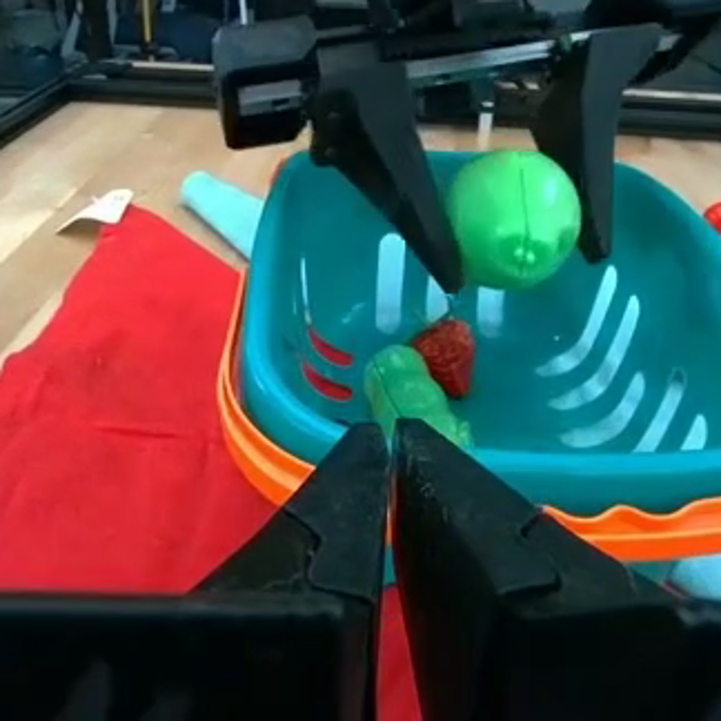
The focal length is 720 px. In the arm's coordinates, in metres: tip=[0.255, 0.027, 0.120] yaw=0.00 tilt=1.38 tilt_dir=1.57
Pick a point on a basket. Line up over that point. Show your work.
Basket: pixel (635, 408)
Going straight down, the gripper lands: below the picture
Gap right in the picture ≈ 0.117 m
Gap up in the picture ≈ 0.148 m
Picture right, in the arm's axes = (cos(yaw), sin(yaw)) = (cos(0.00), sin(0.00)) = (1.000, 0.000)
Picture up, in the arm's axes = (-sin(yaw), cos(yaw)) = (0.000, 1.000)
Move = gap right × picture right + gap up × picture up = 0.117 × (1.000, 0.000) + 0.148 × (0.000, 1.000) = (0.117, 0.148) m
Goal = tip + move = (0.255, 0.027) + (0.117, 0.148) = (0.372, 0.175) m
Length of the move = √(0.117² + 0.148²) = 0.189 m
Lined up before the move (within 0.02 m)? 0.189 ≥ 0.02, so no
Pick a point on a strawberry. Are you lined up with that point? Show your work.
Strawberry: pixel (441, 341)
Going straight down, the gripper lands: below the picture
Gap right in the picture ≈ 0.046 m
Gap up in the picture ≈ 0.196 m
Picture right, in the arm's axes = (cos(yaw), sin(yaw)) = (cos(0.00), sin(0.00)) = (1.000, 0.000)
Picture up, in the arm's axes = (-sin(yaw), cos(yaw)) = (0.000, 1.000)
Move = gap right × picture right + gap up × picture up = 0.046 × (1.000, 0.000) + 0.196 × (0.000, 1.000) = (0.046, 0.196) m
Goal = tip + move = (0.255, 0.027) + (0.046, 0.196) = (0.301, 0.223) m
Length of the move = √(0.046² + 0.196²) = 0.201 m
Lined up (within 0.02 m)? 0.201 ≥ 0.02, so no
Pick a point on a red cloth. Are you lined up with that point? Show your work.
Red cloth: pixel (85, 495)
Going straight down, the gripper lands: below the picture
Gap right in the picture ≈ -0.097 m
Gap up in the picture ≈ 0.116 m
Picture right, in the arm's axes = (cos(yaw), sin(yaw)) = (cos(0.00), sin(0.00)) = (1.000, 0.000)
Picture up, in the arm's axes = (-sin(yaw), cos(yaw)) = (0.000, 1.000)
Move = gap right × picture right + gap up × picture up = -0.097 × (1.000, 0.000) + 0.116 × (0.000, 1.000) = (-0.097, 0.116) m
Goal = tip + move = (0.255, 0.027) + (-0.097, 0.116) = (0.158, 0.143) m
Length of the move = √((-0.097)² + 0.116²) = 0.151 m
Lined up (within 0.02 m)? 0.151 ≥ 0.02, so no
